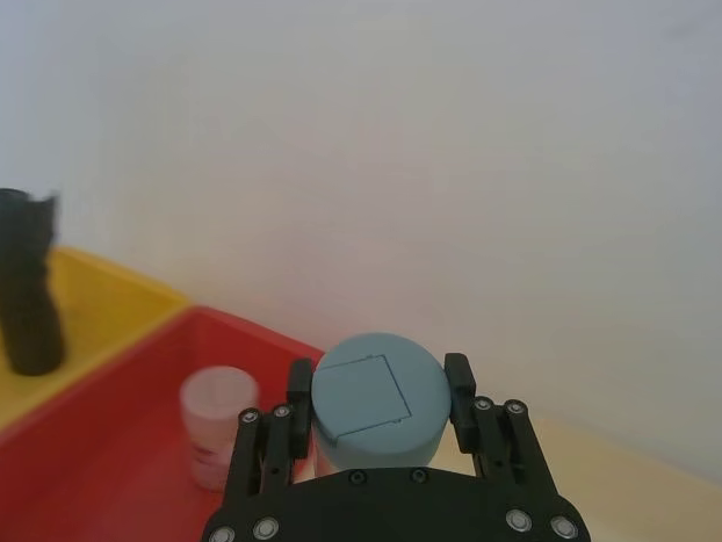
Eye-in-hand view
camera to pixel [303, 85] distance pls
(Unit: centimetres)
37.9 cm
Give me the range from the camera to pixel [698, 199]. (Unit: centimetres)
31.1 cm
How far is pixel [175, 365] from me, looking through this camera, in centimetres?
39.0 cm
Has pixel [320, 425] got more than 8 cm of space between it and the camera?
yes
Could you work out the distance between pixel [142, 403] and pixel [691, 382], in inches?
17.2 in
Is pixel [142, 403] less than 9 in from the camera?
no
